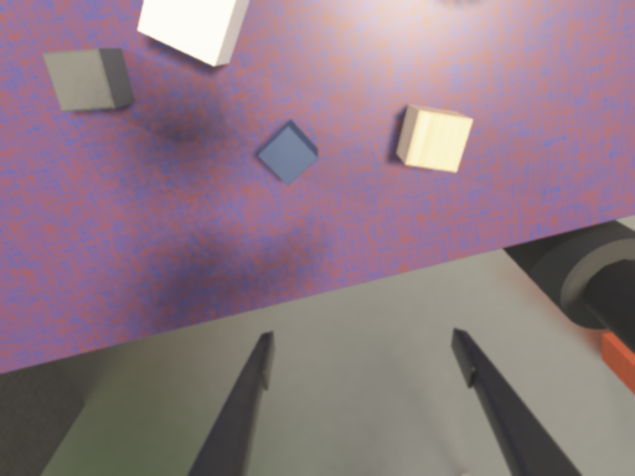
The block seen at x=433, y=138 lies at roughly 25.7 centimeters from the camera.
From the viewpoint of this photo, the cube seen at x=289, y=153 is 26.6 centimeters away.
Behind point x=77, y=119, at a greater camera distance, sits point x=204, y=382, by 126.7 centimeters.
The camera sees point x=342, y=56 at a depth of 26.8 centimeters.
